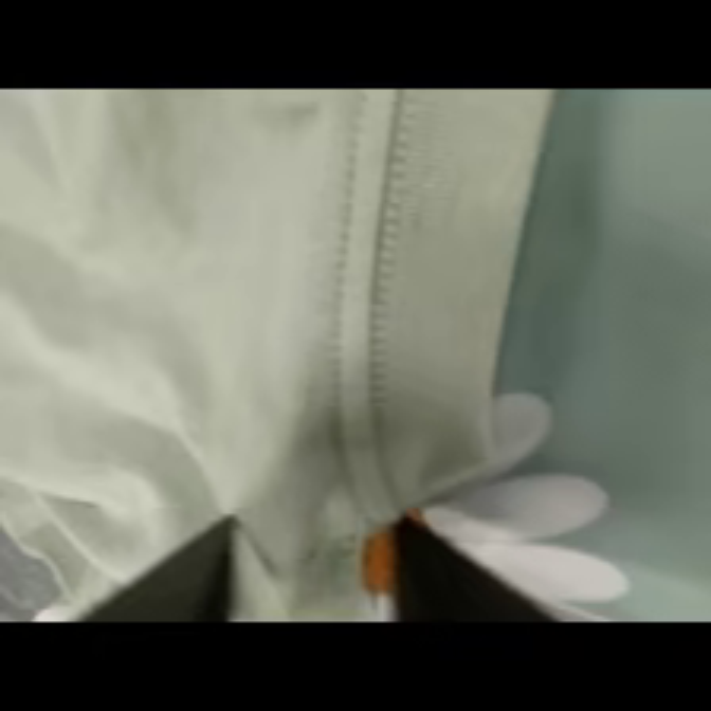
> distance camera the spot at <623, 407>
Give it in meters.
0.126
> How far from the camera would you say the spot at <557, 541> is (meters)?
0.147
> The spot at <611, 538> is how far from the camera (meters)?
0.140
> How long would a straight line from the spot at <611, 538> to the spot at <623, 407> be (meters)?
0.030
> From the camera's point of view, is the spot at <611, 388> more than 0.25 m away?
No.
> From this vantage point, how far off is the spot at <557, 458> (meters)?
0.137
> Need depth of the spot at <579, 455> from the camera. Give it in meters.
0.135
